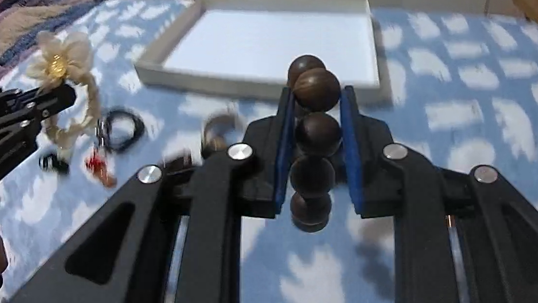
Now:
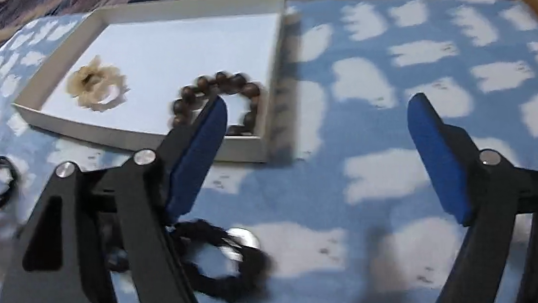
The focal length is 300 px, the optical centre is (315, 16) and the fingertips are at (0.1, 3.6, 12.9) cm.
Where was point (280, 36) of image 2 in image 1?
[372, 31]
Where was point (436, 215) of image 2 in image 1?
[480, 139]
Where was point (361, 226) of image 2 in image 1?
[438, 141]
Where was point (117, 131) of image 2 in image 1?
[254, 84]
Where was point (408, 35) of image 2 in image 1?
[456, 38]
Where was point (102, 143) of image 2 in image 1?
[236, 94]
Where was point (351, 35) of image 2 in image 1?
[417, 35]
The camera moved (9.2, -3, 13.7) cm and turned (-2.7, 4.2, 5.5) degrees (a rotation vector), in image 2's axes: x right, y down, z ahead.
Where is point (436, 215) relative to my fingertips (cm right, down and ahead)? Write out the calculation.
Match in image 1: (480, 139)
Lens distortion: too large to triangulate
Depth ≈ 15.9 cm
Right of the camera ≈ 8.2 cm
Down from the camera ≈ 13.5 cm
Offset = (right, down, depth) − fingertips = (8.2, 13.5, 15.9) − (0.1, 3.6, 12.9) = (8.1, 9.9, 3.0) cm
Between the fingers? no
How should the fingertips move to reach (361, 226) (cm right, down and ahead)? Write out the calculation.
Match in image 1: (438, 141)
Lens distortion: too large to triangulate
Depth ≈ 16.2 cm
Right of the camera ≈ 3.1 cm
Down from the camera ≈ 13.9 cm
Offset = (right, down, depth) − fingertips = (3.1, 13.9, 16.2) − (0.1, 3.6, 12.9) = (3.0, 10.3, 3.3) cm
Between the fingers? no
